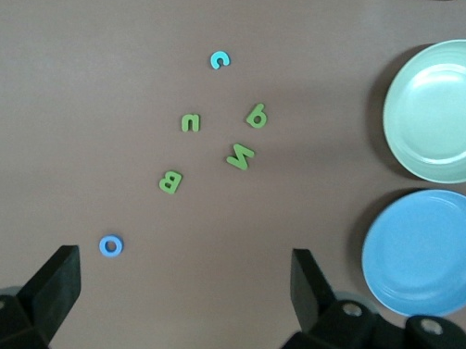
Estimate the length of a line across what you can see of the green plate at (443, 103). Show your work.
Physical size ~ 19.4 cm
Edge pixels: (442, 43), (442, 182)
Size in pixels = 182 - 43 = 139 px
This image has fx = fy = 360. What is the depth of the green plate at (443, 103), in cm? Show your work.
Distance = focal length * physical size / size in pixels = 360 * 19.4 / 139 = 50.2 cm
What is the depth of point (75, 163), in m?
0.510
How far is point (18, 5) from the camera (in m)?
0.479
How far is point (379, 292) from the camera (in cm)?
53.0
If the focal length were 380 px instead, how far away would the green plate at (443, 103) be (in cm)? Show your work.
Distance = focal length * physical size / size in pixels = 380 * 19.4 / 139 = 53.0 cm
